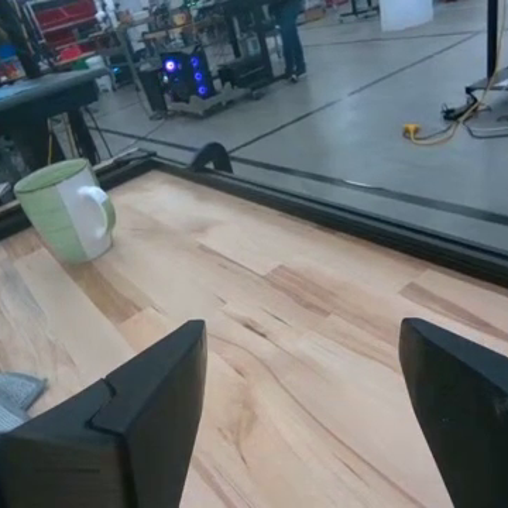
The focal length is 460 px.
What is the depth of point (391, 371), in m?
0.300
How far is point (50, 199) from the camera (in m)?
0.490
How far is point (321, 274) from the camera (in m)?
0.412
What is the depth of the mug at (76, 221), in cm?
53.2
